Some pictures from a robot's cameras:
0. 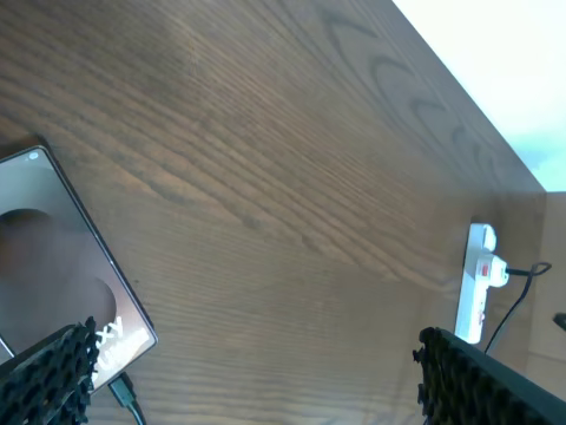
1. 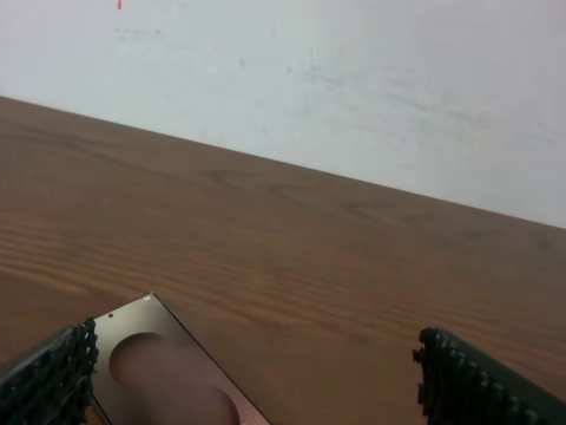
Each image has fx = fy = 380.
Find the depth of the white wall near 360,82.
569 mm

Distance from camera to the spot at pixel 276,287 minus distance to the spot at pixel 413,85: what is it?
-214 mm

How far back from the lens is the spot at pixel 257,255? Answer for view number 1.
398 mm

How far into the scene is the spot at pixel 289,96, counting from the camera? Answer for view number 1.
572 mm

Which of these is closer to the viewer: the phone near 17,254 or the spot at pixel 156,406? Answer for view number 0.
The phone near 17,254

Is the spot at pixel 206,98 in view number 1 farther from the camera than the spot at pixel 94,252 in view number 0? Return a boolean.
True

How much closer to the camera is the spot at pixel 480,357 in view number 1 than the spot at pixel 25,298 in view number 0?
151 mm

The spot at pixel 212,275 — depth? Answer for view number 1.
353 mm

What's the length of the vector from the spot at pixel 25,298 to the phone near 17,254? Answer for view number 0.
28 mm

